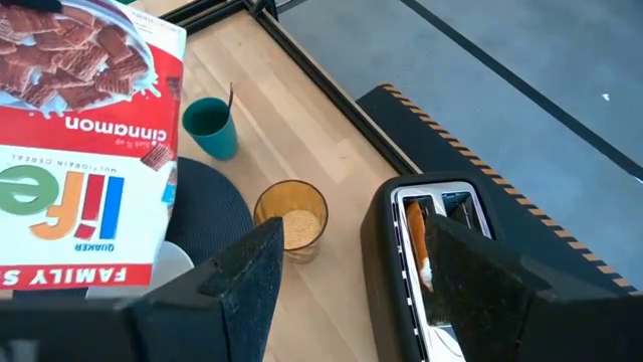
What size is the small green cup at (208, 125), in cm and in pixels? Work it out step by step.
Real size ≈ 10.8 cm
Opposite edges: (200, 99), (219, 159)
Size in pixels = √((219 - 200)² + (159 - 99)²) = 63 px
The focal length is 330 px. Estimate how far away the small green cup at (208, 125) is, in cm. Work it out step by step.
Distance = focal length × real size / size in pixels = 330 × 10.8 / 63 = 56.6 cm
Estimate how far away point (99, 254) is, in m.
0.337
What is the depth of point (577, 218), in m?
1.418
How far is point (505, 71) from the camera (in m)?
1.784
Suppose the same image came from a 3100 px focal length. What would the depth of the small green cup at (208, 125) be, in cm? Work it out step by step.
Distance = focal length × real size / size in pixels = 3100 × 10.8 / 63 = 531.4 cm
